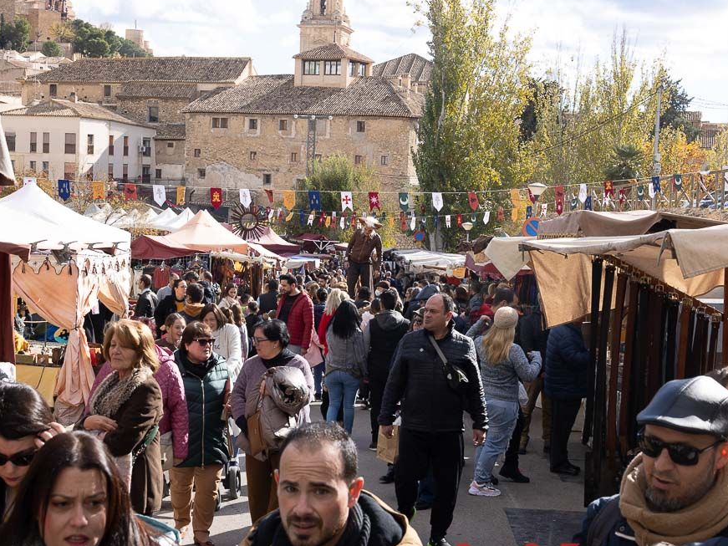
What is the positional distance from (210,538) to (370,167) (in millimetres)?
62738

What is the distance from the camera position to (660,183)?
25837 mm

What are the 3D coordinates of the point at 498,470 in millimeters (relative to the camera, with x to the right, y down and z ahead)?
(1389, 2037, 10068)

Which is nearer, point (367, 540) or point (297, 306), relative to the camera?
point (367, 540)

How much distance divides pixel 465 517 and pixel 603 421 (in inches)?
57.5

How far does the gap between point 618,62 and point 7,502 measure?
41.4 meters

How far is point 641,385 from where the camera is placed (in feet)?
27.2

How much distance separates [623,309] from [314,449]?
619 centimetres

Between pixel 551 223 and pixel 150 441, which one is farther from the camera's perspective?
pixel 551 223

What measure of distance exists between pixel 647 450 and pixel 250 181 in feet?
237

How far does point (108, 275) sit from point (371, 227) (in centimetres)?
1017

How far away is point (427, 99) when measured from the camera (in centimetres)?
4497

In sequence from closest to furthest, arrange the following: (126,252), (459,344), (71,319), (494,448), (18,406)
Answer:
(18,406) → (459,344) → (494,448) → (71,319) → (126,252)

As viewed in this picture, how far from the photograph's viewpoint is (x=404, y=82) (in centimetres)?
7795

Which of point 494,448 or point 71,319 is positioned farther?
point 71,319

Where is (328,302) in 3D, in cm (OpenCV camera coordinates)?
(-41, 34, 1150)

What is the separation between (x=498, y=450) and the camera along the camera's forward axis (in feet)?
29.2

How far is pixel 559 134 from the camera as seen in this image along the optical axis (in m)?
45.4

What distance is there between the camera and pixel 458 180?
44.8 m

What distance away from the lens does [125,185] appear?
39384 mm

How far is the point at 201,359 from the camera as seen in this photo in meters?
7.01

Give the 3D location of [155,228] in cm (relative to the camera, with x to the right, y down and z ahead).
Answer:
(-520, -110, 2432)

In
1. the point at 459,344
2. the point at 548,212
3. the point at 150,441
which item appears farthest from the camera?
the point at 548,212
